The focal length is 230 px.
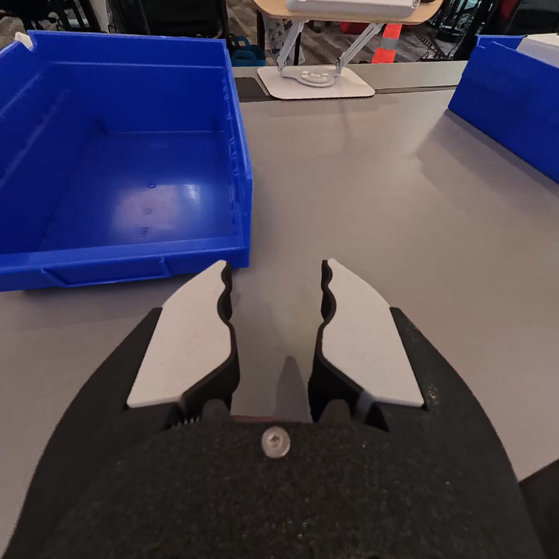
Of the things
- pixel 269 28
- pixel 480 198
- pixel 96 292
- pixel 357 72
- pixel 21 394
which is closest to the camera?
pixel 21 394

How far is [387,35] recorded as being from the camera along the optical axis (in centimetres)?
150.5

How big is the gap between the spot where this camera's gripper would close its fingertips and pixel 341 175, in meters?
0.243

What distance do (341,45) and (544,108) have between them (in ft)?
12.622

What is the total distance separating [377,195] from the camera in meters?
0.307

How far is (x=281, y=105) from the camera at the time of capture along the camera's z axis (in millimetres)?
435

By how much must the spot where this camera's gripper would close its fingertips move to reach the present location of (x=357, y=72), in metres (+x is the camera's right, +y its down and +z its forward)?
(0.188, -0.484, 0.417)

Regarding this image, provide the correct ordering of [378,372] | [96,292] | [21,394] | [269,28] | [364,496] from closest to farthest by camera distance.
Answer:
[364,496] → [378,372] → [21,394] → [96,292] → [269,28]

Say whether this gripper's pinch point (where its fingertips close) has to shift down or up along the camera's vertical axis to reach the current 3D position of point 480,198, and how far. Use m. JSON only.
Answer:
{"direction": "up", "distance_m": 0.099}

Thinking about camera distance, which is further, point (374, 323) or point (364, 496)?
point (374, 323)

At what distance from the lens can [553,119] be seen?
0.336 metres

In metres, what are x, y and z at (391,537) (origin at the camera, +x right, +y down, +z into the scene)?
(0.018, 0.041, 0.038)

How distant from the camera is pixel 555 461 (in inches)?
6.30

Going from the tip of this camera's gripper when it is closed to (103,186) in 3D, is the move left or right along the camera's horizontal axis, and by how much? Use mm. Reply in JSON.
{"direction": "left", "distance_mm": 206}

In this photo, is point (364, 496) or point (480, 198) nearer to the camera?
point (364, 496)

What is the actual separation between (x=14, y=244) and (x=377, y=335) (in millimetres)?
291

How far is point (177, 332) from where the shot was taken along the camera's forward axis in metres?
0.080

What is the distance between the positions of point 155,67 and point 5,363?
0.350m

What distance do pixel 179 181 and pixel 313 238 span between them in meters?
0.183

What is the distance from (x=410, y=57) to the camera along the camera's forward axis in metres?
2.889

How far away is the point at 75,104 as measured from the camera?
0.301m

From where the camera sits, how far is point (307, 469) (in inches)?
1.77

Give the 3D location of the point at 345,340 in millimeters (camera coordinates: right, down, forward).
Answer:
(22, 20, 77)

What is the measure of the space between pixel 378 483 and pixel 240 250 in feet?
0.507

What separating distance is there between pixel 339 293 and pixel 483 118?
1.822 ft

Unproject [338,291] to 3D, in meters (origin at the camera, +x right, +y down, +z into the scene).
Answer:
(0.025, 0.005, 0.100)

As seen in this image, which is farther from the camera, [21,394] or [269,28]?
[269,28]
